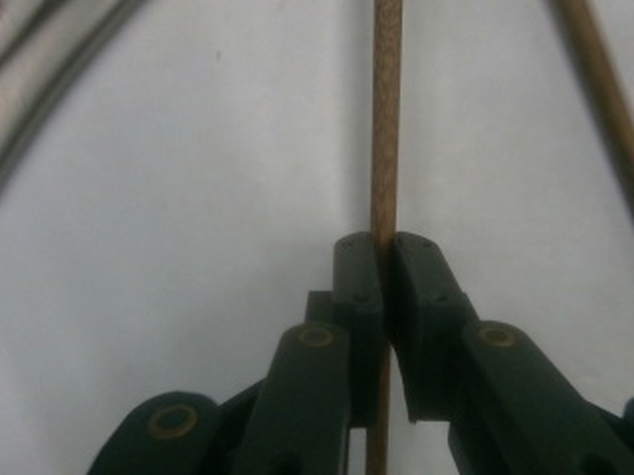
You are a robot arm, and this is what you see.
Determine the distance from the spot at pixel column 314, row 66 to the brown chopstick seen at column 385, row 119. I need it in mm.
25 millimetres
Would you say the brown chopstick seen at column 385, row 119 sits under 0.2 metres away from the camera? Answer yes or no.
Yes
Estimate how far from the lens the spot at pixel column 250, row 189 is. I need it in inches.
4.6 inches
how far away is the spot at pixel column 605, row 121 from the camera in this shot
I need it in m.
0.114 metres
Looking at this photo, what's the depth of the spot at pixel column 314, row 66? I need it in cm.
11.4 centimetres
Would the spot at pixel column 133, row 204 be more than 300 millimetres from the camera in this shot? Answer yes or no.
No
